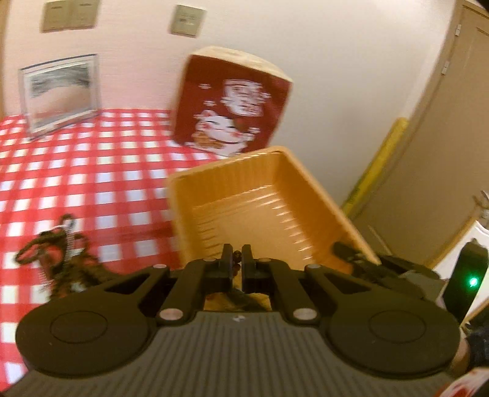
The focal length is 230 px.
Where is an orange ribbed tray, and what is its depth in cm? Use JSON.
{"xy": [260, 195], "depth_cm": 40.5}
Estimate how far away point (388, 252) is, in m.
1.364
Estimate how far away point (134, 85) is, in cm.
55.6
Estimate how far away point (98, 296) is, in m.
0.061
